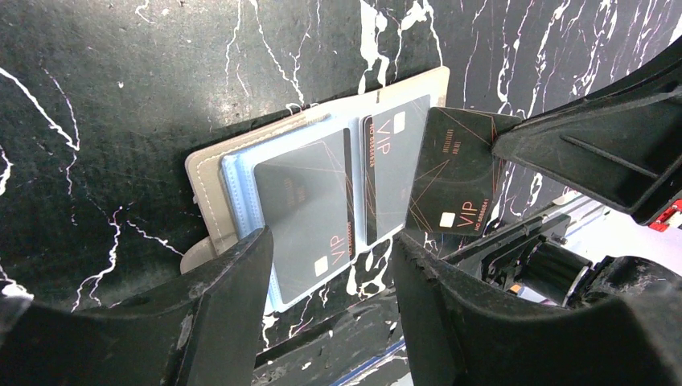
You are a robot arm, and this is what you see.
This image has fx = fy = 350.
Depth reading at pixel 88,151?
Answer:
Around 12.0 cm.
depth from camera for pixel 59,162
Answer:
Around 11.7 cm.
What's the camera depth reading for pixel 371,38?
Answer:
Around 17.3 cm.
